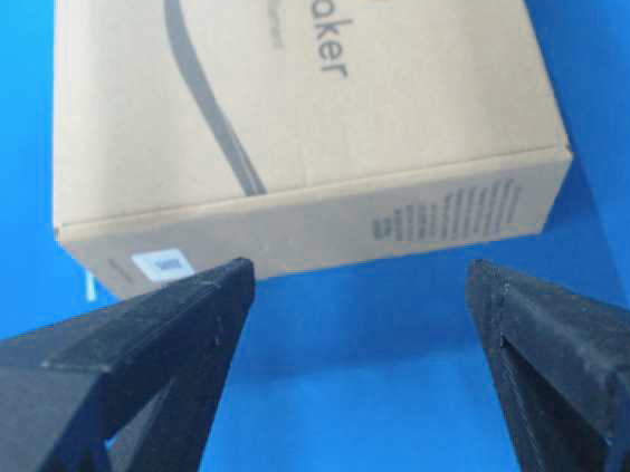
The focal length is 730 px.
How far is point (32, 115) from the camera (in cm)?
38.9
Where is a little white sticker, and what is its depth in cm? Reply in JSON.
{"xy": [165, 263], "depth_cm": 31.6}
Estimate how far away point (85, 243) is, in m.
0.287
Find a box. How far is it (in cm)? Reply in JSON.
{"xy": [292, 119], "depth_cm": 29.6}
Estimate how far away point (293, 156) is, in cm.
29.0
